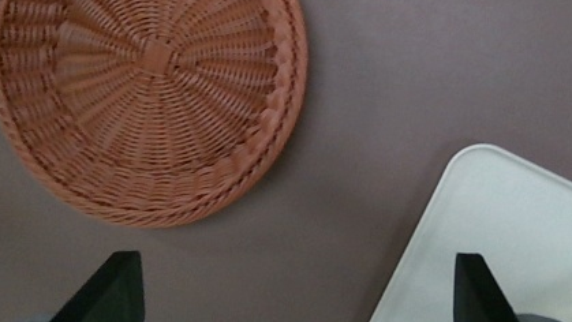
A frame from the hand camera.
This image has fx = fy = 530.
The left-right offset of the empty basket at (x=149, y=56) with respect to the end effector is 16.6 centimeters to the left.
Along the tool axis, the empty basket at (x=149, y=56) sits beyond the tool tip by 34.0 centimeters.
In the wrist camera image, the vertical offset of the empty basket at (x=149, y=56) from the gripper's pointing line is 2.8 centimeters up.
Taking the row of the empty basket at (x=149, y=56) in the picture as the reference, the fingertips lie below it.
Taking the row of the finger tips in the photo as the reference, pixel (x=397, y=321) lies below it.
